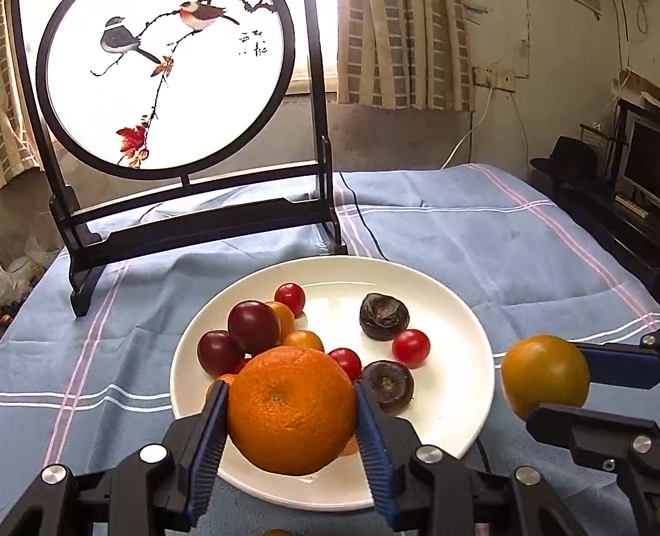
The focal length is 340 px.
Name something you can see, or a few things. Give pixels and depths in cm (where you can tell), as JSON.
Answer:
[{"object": "bright orange mandarin", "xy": [292, 410], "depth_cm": 9.4}, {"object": "thin black cable", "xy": [364, 224]}, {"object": "blue striped tablecloth", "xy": [517, 252], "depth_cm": 42.9}, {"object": "black-framed round bird screen", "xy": [165, 66], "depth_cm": 29.8}, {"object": "white plate", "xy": [439, 418], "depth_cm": 22.5}]

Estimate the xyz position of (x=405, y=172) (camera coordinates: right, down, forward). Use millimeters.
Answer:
(155, -194, 666)

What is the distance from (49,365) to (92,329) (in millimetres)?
69

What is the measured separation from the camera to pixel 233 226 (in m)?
0.423

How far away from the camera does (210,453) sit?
0.078 meters

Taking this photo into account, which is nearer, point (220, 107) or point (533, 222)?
point (220, 107)

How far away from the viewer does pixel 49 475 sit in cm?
4.9

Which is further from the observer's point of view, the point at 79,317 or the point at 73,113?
the point at 79,317

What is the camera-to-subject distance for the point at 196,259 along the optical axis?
0.418 metres

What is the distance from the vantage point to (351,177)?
25.20 inches

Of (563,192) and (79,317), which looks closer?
(79,317)

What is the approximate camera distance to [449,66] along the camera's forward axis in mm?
839

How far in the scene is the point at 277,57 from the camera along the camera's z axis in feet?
1.111

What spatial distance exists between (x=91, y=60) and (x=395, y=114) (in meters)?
0.961

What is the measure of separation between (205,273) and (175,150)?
0.156 meters

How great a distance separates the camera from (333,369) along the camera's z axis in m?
0.109

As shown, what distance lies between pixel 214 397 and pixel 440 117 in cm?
119.0

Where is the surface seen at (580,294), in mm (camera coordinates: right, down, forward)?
(327, 23, 353)
